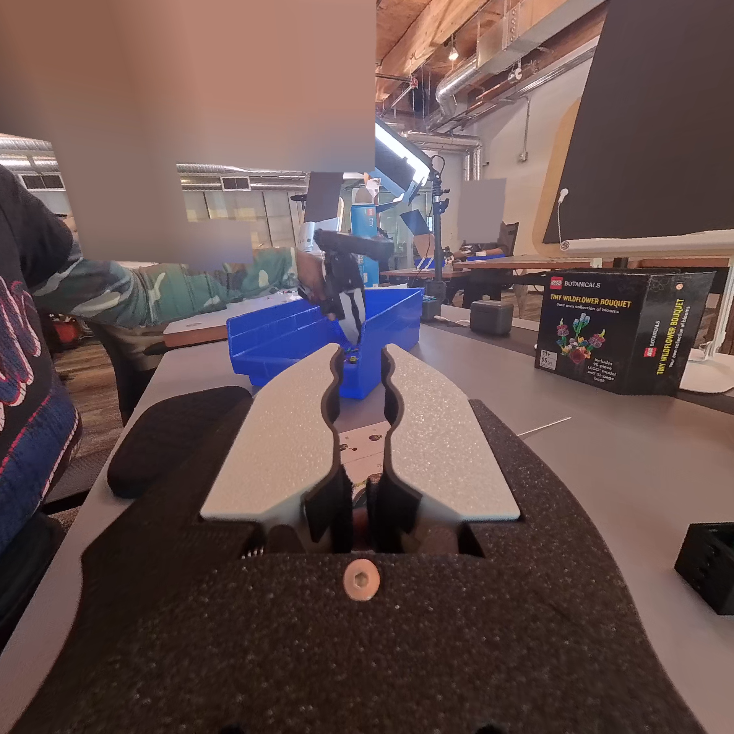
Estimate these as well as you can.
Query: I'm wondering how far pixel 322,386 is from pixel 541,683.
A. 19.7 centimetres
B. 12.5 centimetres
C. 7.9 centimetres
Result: C. 7.9 centimetres
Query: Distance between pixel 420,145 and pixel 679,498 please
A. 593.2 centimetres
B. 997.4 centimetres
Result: A. 593.2 centimetres
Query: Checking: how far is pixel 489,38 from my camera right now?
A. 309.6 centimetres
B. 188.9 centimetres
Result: A. 309.6 centimetres
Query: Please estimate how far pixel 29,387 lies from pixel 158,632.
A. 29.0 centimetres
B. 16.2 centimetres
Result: A. 29.0 centimetres
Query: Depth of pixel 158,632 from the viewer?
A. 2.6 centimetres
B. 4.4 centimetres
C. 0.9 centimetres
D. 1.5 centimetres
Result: B. 4.4 centimetres
